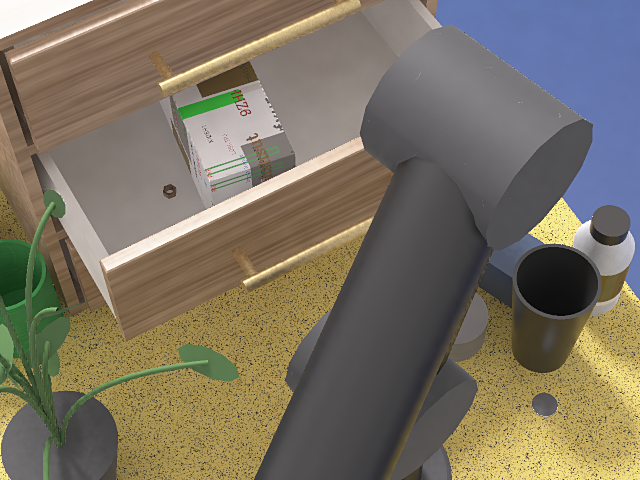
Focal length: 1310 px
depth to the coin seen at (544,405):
41 inches
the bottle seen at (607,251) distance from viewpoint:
41 inches
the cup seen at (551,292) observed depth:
42 inches
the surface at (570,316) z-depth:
38 inches
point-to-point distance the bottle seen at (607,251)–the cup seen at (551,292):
2 inches
